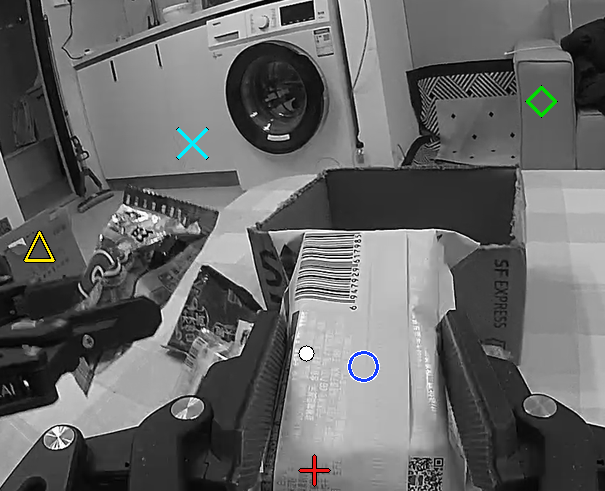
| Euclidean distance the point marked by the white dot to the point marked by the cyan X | 2.59 meters |
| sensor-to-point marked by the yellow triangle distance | 1.61 meters |
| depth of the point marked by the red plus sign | 0.09 meters |
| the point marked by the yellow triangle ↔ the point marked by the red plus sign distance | 1.87 meters |
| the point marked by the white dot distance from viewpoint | 0.11 meters |
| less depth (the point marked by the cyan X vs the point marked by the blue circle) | the point marked by the blue circle |
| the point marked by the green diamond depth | 1.38 meters |
